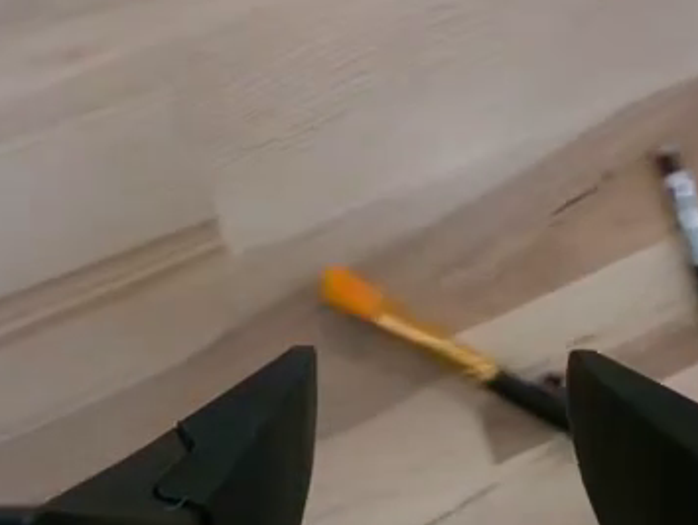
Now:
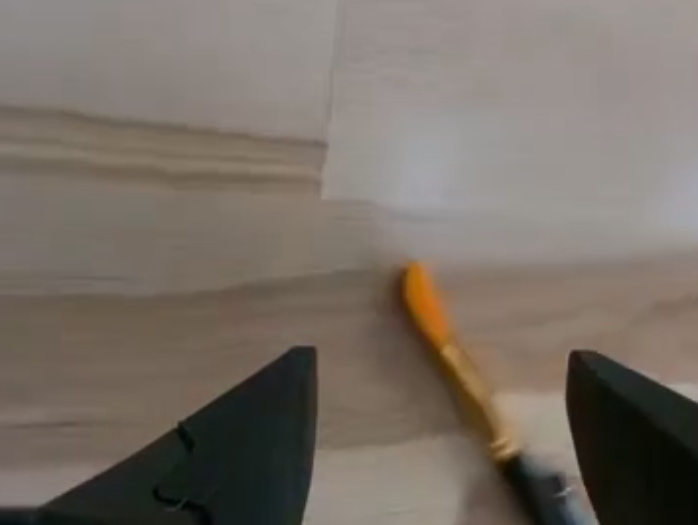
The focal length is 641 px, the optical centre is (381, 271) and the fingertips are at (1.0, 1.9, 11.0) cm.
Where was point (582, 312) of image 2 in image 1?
[499, 238]
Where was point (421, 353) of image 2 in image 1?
[374, 328]
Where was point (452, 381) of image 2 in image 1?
[404, 341]
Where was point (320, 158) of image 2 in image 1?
[218, 228]
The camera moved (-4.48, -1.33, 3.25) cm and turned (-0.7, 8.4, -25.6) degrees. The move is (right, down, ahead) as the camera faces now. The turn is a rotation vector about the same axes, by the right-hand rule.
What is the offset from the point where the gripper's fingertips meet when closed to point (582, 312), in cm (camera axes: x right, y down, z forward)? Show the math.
In image 1: (499, 238)
Lens distortion: small
Corrected for the turn = (499, 238) rotated by (0.7, -8.4, 25.6) degrees = (411, 264)
Parallax in x = 411 - 582 = -171 px
Pixels from centre = 411 - 381 = 30 px
Depth = (focal length * move right - pixels from centre * move ahead) / parallax = (641 * (-4.48) - 30 * 3.25) / (-171) = (-2871.68 - 97.5) / (-171) = -2969.18 / (-171) = 17.4 cm
Right of the camera = (x - centre x) * depth / focal length = (582 - 381) * 17.4 / 641 = 5.5 cm
Down from the camera = (y - centre y) * depth / focal length = (312 - 271) * 17.4 / 641 = 1.1 cm
Offset = (right, down, depth) - fingertips = (5.5, 1.1, 17.4) - (1.0, 1.9, 11.0) = (4.5, -0.8, 6.4) cm
Is that point where the fingertips would close? no
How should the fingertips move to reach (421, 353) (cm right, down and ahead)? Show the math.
In image 1: (374, 328)
Lens distortion: small
Corrected for the turn = (374, 328) rotated by (0.7, -8.4, 25.6) degrees = (260, 292)
Parallax in x = 260 - 421 = -161 px
Pixels from centre = 260 - 381 = -121 px
Depth = (focal length * move right - pixels from centre * move ahead) / parallax = (641 * (-4.48) - (-121) * 3.25) / (-161) = (-2871.68 - (-393.25)) / (-161) = -2478.43 / (-161) = 15.4 cm
Right of the camera = (x - centre x) * depth / focal length = (421 - 381) * 15.4 / 641 = 1.0 cm
Down from the camera = (y - centre y) * depth / focal length = (353 - 271) * 15.4 / 641 = 2.0 cm
Offset = (right, down, depth) - fingertips = (1.0, 2.0, 15.4) - (1.0, 1.9, 11.0) = (0.0, 0.1, 4.4) cm
Is that point where the fingertips would close? no
